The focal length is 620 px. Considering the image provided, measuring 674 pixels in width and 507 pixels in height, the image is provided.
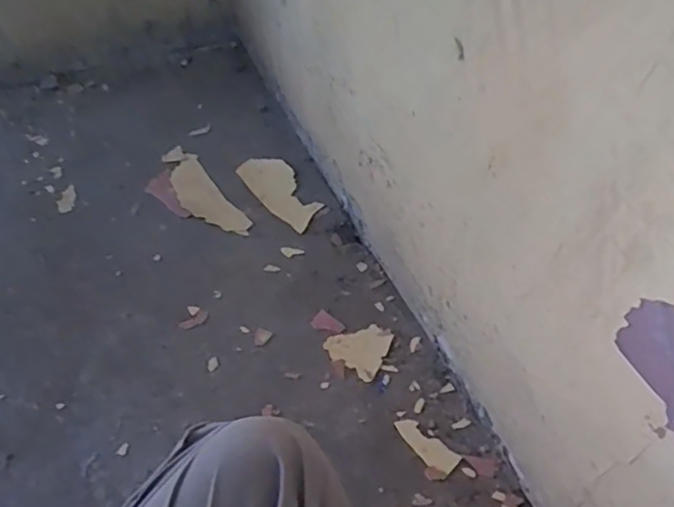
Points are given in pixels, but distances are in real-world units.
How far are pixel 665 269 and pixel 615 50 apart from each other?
141mm

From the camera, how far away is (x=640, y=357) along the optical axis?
1.462 ft

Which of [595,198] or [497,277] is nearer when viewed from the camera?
[595,198]

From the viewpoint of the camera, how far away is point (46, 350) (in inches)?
33.84

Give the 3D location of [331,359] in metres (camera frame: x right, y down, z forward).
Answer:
(-0.007, 0.142, 0.823)

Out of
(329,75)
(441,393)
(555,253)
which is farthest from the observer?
(329,75)

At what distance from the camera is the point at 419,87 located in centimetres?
63.3

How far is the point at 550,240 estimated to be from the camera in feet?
1.653

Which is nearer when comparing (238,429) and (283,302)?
(238,429)

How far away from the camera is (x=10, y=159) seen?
43.43 inches

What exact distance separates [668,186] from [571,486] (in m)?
0.349

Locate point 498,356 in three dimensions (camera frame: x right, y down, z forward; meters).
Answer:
(0.175, 0.111, 0.667)

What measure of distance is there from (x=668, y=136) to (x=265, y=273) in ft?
2.155

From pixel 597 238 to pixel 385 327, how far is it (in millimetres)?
438

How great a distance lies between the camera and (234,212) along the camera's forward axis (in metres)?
1.010

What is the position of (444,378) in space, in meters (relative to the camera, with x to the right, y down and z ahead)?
(0.140, 0.164, 0.806)

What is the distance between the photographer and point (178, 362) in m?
0.841

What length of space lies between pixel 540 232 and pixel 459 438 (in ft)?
1.122

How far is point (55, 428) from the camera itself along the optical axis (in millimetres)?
781

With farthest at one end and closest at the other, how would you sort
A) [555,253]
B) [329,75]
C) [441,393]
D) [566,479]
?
1. [329,75]
2. [441,393]
3. [566,479]
4. [555,253]

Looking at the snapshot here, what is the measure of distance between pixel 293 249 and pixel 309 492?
1.665 feet

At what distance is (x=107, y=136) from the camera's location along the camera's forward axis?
120.7 cm

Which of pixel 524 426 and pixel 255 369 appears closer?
pixel 524 426
